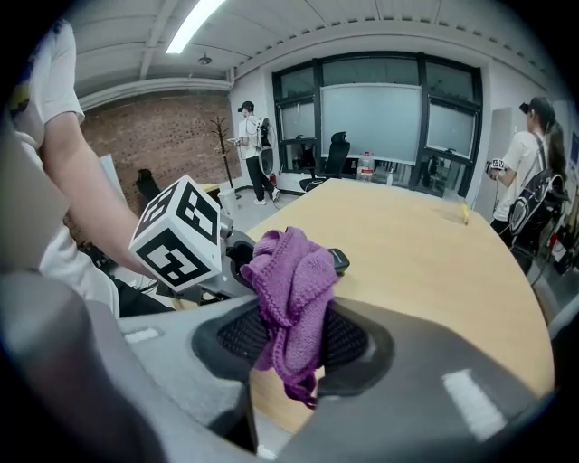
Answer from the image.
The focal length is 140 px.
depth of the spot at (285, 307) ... 0.3 ft
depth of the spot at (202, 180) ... 7.8 ft
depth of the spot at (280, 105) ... 6.7 ft
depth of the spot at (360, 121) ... 5.3 ft
